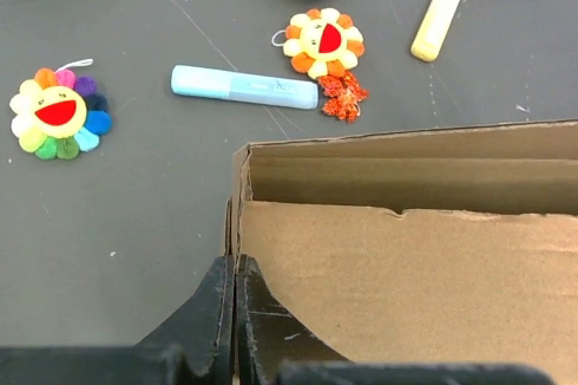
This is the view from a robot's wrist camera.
* **the plush flower at x=60, y=121 breadth:** 0.07 m
* **the plush flower at x=60, y=121 distance from lens:** 0.34 m
* **distance the yellow marker at x=433, y=31 to the plush flower at x=60, y=121:** 0.32 m
